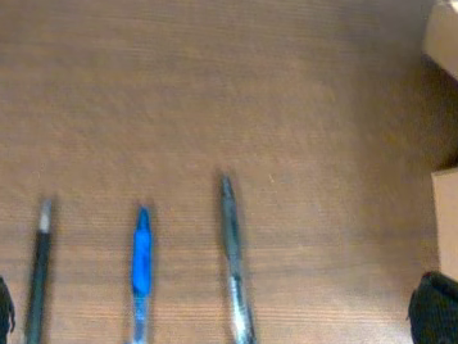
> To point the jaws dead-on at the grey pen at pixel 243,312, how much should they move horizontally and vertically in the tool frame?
Right: 1.8 centimetres, down: 15.0 centimetres.
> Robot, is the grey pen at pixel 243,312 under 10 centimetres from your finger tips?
No.
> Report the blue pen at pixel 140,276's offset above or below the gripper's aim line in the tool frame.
Down: 12.2 centimetres.
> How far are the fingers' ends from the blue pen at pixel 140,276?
18.9 centimetres.
